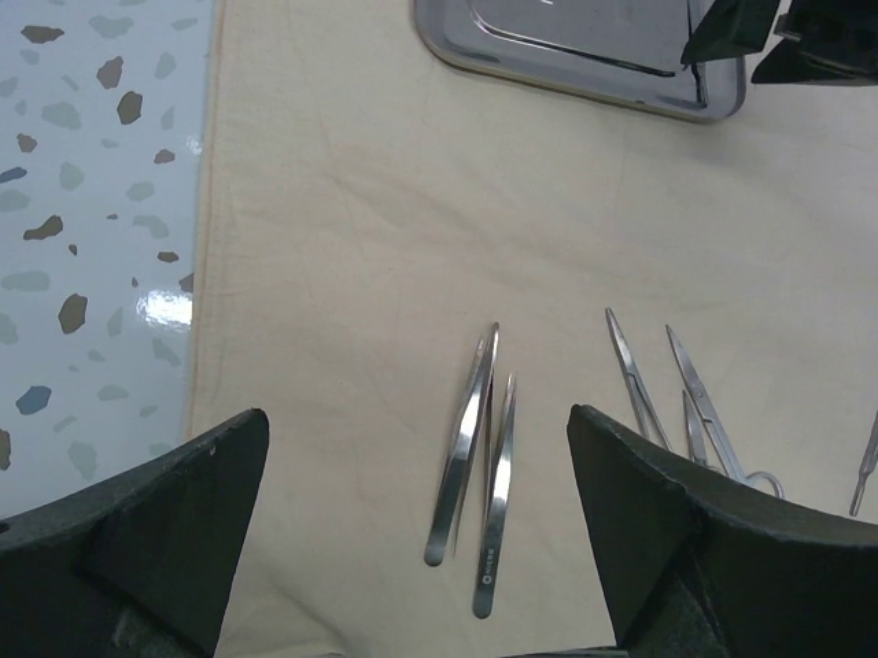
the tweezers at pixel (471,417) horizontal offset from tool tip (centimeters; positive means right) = 2
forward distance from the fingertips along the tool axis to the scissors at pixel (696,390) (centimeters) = 12
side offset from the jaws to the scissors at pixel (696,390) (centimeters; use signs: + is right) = 17
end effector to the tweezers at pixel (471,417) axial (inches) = 3
